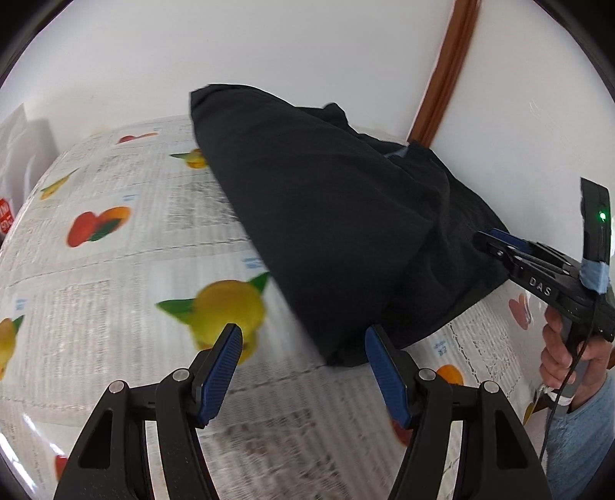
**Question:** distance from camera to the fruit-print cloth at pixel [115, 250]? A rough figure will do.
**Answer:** 14 centimetres

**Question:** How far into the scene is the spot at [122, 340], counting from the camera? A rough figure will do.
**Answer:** 10 centimetres

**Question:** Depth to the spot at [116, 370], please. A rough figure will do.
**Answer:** 9 centimetres

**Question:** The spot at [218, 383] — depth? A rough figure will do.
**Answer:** 7 centimetres

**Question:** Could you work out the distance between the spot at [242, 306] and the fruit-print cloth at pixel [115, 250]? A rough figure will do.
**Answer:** 12 centimetres

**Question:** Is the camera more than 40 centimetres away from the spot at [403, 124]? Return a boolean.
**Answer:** True

